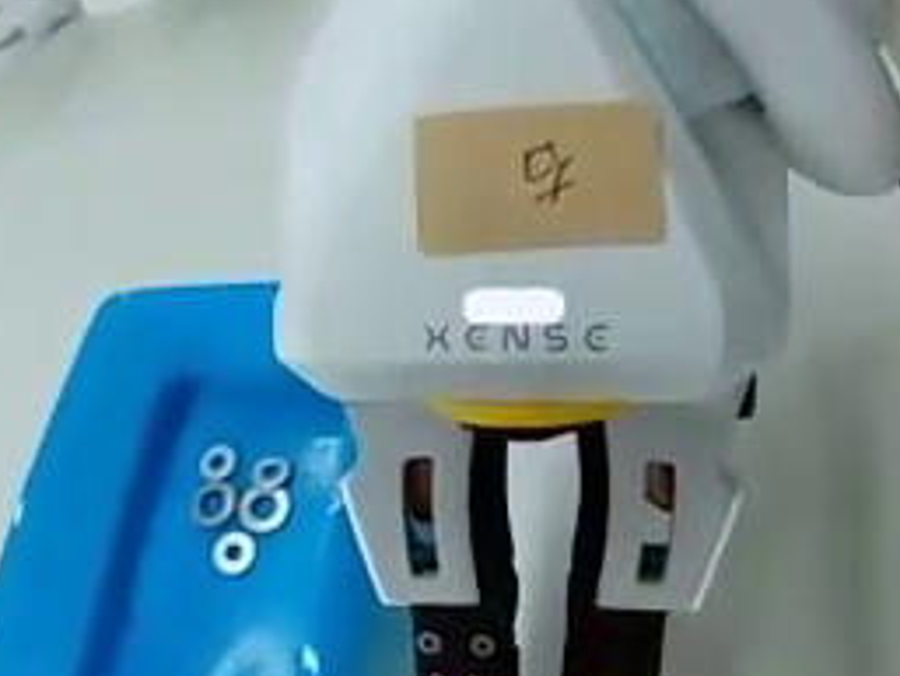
The blue container seen at x=138, y=663 lies, in relation to the tan paper sticker, on the left side of it in the image.
Pushing the tan paper sticker to the blue container seen at x=138, y=663 moves it, in depth from the camera, farther
Toward the blue container seen at x=138, y=663, the tan paper sticker must move in the image in this vertical direction: down.
